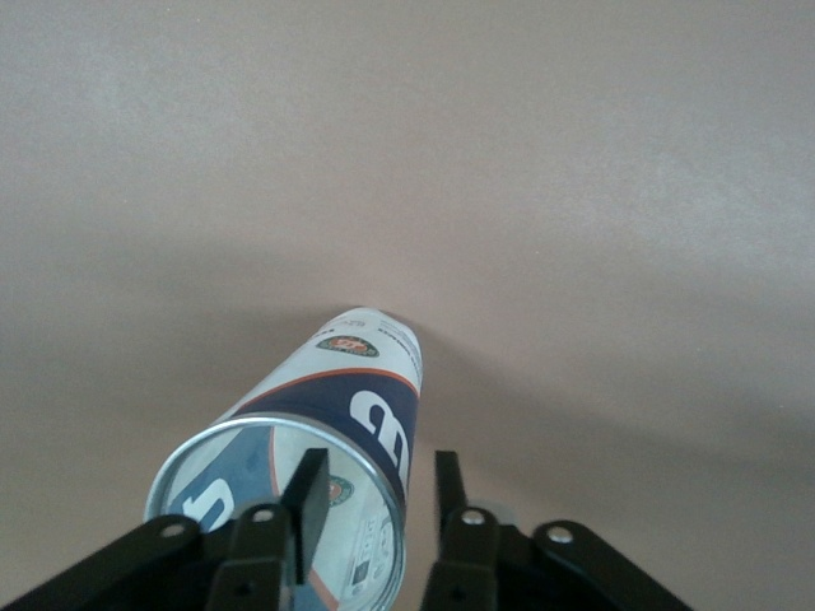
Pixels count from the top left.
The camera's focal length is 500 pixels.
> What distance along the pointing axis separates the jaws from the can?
0.7 cm.
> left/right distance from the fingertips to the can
Left 1.3 cm.
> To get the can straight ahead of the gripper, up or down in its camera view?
Up.
